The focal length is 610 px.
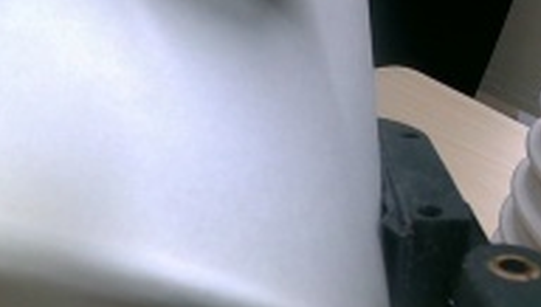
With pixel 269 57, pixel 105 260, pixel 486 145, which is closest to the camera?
pixel 105 260

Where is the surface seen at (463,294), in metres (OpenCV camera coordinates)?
(0.023, 0.017, 0.072)

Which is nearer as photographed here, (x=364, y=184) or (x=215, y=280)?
(x=215, y=280)

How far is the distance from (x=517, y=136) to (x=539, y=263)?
534 mm

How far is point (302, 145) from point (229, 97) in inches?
0.42

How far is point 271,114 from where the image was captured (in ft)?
0.23

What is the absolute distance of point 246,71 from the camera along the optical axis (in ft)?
0.23

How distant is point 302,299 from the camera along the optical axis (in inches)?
2.48

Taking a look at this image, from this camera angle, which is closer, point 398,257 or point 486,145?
point 398,257

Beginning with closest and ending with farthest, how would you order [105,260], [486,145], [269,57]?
[105,260], [269,57], [486,145]

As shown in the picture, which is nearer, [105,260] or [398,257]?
[105,260]

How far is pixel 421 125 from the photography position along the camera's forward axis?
1.835ft

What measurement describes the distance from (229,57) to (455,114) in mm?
557

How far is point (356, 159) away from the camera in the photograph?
3.17 inches

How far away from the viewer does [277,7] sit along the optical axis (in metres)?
0.08

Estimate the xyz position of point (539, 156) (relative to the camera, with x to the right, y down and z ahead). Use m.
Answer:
(0.067, 0.001, 0.149)

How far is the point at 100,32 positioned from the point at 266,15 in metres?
0.02

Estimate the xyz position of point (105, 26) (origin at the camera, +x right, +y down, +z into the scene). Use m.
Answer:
(-0.018, -0.014, 0.066)

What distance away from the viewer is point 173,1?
0.07 metres

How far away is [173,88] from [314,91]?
20 millimetres

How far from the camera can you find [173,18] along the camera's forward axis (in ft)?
0.23

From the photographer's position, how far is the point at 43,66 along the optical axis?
6.2cm
